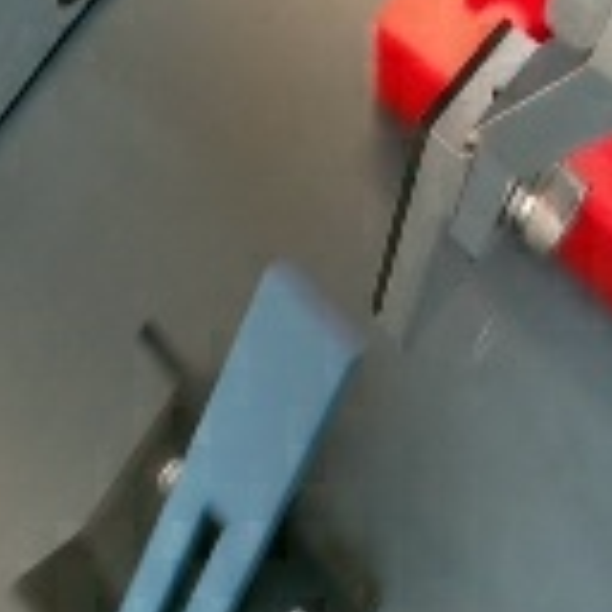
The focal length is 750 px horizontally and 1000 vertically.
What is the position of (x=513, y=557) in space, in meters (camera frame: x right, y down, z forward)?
(0.088, 0.081, 0.344)

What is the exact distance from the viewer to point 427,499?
35.2 centimetres

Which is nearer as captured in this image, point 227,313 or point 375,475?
point 375,475

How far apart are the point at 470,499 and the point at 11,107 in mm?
297

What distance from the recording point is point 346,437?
361 millimetres

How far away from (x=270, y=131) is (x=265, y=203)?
1.25 inches

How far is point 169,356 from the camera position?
0.307 meters

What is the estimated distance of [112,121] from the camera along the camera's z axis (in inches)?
16.20

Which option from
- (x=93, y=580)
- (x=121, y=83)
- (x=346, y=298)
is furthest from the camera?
(x=121, y=83)

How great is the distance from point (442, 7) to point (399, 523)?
179 millimetres

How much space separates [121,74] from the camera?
418 millimetres

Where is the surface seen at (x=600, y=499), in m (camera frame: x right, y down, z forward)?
(0.125, 0.062, 0.347)

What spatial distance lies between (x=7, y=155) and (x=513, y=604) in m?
0.315

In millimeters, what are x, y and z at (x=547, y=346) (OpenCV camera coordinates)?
(110, 13, 364)

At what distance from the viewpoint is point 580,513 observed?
1.135 feet

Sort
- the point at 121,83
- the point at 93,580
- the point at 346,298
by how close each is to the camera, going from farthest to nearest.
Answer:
the point at 121,83
the point at 346,298
the point at 93,580

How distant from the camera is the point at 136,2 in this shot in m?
0.429

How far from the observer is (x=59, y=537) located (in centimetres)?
35.8

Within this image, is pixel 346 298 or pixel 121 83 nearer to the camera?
pixel 346 298

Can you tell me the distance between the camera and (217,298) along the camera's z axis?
0.382 meters

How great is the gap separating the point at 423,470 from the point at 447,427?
19mm

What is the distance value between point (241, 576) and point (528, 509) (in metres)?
0.134

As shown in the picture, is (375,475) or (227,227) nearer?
(375,475)
